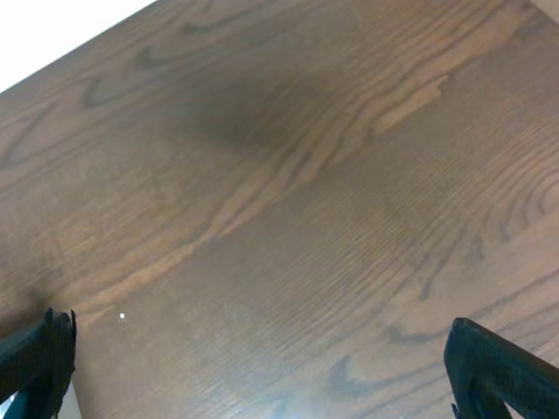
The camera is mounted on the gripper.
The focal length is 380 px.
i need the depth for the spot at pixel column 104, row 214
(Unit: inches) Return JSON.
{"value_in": 17.6}

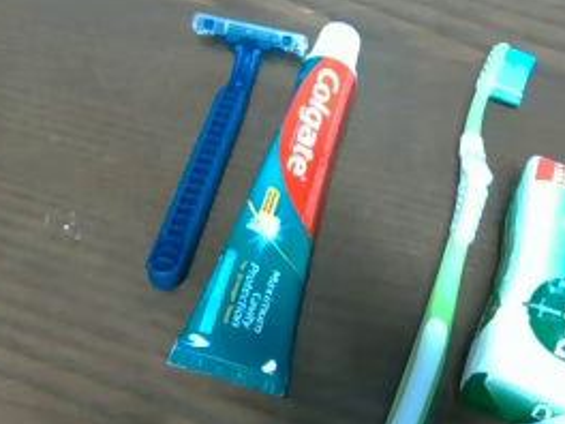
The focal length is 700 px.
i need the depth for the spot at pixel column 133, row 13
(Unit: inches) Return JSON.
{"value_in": 11.6}

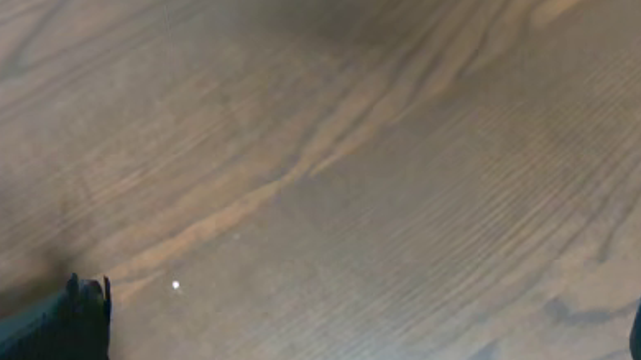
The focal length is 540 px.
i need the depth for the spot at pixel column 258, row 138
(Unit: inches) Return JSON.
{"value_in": 17.9}

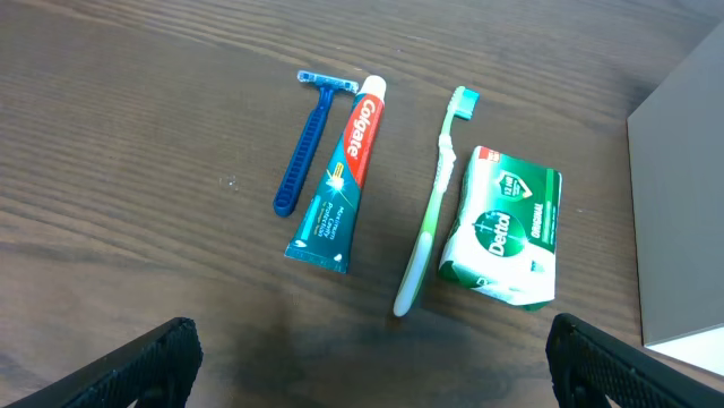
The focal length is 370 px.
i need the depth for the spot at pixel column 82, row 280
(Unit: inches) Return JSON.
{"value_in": 7.4}

